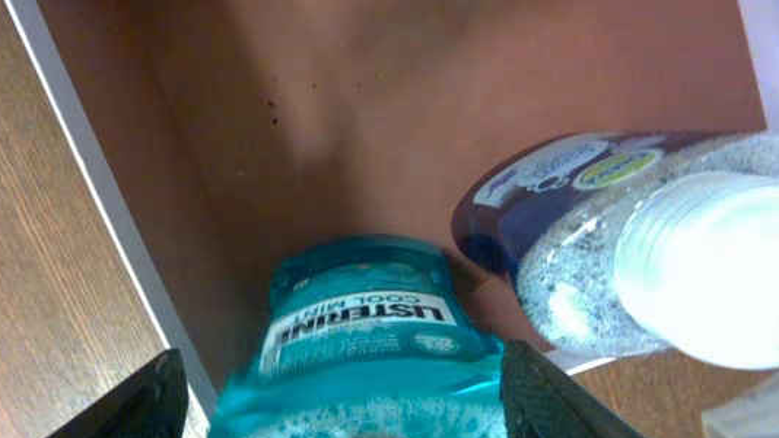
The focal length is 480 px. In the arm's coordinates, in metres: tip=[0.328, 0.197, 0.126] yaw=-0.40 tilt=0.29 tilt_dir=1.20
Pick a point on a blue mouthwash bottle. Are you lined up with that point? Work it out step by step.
Blue mouthwash bottle: at (349, 381)
Spot straight below the gripper: (328, 237)
Error right in the image ≈ 0.007 m
Error up in the image ≈ -0.008 m
Image right, in the arm's axes = (cos(yaw), sin(yaw)) = (cos(-0.40), sin(-0.40)) = (0.921, -0.389)
Image up, in the arm's axes = (-sin(yaw), cos(yaw)) = (0.389, 0.921)
Move = error right × image right + error up × image up = 0.007 × (0.921, -0.389) + (-0.008) × (0.389, 0.921) = (0.003, -0.010) m
Goal = tip + move = (0.328, 0.197) + (0.003, -0.010) = (0.331, 0.187) m
Distance to move = √(0.003² + (-0.010)²) = 0.010 m
Lined up (within 0.02 m)? 0.010 < 0.02, so yes
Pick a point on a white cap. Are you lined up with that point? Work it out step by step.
White cap: at (705, 246)
Spot straight below the gripper: (328, 237)
Error right in the image ≈ 0.080 m
Error up in the image ≈ 0.025 m
Image right, in the arm's axes = (cos(yaw), sin(yaw)) = (cos(-0.40), sin(-0.40)) = (0.921, -0.389)
Image up, in the arm's axes = (-sin(yaw), cos(yaw)) = (0.389, 0.921)
Move = error right × image right + error up × image up = 0.080 × (0.921, -0.389) + 0.025 × (0.389, 0.921) = (0.083, -0.008) m
Goal = tip + move = (0.328, 0.197) + (0.083, -0.008) = (0.411, 0.189) m
Distance to move = √(0.083² + (-0.008)²) = 0.083 m
Lined up (within 0.02 m)? 0.083 ≥ 0.02, so no
